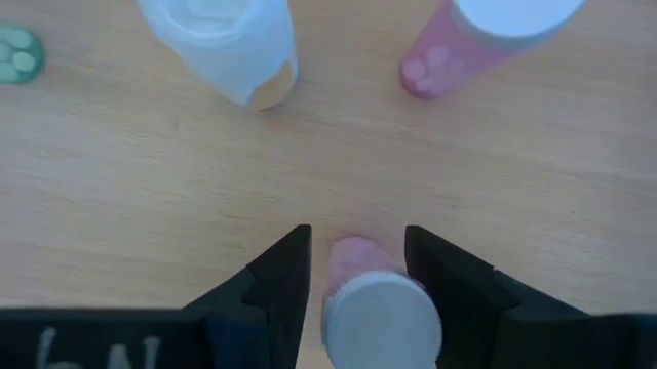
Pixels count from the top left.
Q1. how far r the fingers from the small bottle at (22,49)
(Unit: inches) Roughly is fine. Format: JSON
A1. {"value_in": 6}

